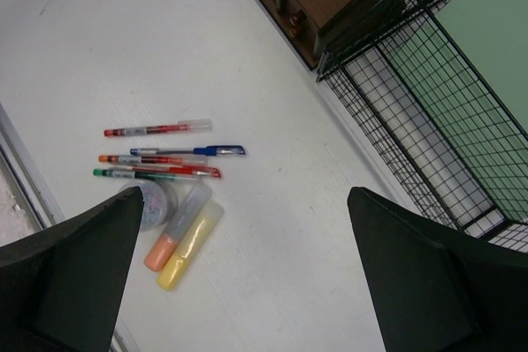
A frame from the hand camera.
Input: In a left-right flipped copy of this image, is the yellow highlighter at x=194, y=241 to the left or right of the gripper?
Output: Right
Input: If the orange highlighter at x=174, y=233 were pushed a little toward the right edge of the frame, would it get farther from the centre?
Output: No
